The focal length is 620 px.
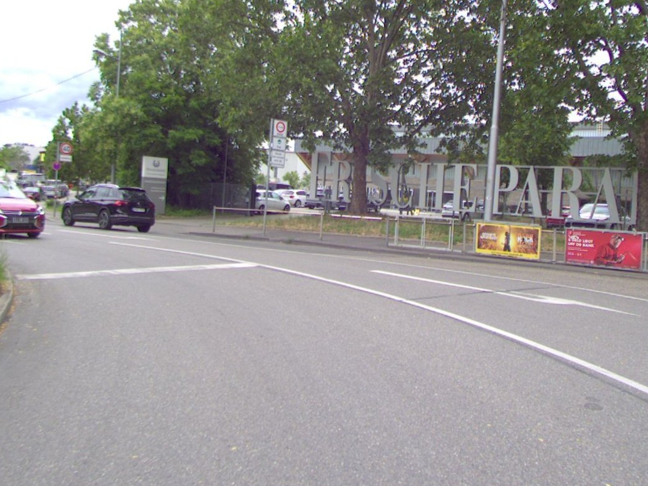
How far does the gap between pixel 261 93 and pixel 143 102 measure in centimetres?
867

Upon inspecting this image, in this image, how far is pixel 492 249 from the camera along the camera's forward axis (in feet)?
58.0

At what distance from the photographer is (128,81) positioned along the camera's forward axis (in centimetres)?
4107

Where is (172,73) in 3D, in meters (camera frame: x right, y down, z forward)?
(-8.71, -9.35, 35.33)

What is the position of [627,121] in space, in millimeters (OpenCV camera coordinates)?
(10141, -3907, 20491)

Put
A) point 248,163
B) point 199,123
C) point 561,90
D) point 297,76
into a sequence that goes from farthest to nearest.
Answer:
point 248,163 > point 199,123 > point 297,76 > point 561,90

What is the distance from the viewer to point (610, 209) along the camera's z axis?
2492 centimetres

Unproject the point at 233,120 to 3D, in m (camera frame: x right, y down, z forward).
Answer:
(-3.60, -4.68, 24.56)

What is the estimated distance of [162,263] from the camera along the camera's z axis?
456 inches

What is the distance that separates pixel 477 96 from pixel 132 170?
2118 cm

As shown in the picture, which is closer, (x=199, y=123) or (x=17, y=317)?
(x=17, y=317)

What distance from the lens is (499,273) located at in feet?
41.2

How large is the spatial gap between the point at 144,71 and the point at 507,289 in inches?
1118

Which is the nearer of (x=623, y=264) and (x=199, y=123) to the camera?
(x=623, y=264)

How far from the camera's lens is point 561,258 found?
16.9m

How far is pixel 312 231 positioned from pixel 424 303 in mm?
16064

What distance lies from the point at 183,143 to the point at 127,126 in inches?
140

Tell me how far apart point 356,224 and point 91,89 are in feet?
70.8

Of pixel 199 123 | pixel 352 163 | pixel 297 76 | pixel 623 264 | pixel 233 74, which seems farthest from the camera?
pixel 199 123

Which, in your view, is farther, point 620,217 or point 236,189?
point 236,189

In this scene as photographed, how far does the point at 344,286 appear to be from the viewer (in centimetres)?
965

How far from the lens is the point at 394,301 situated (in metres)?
8.38

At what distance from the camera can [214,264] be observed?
1169 centimetres
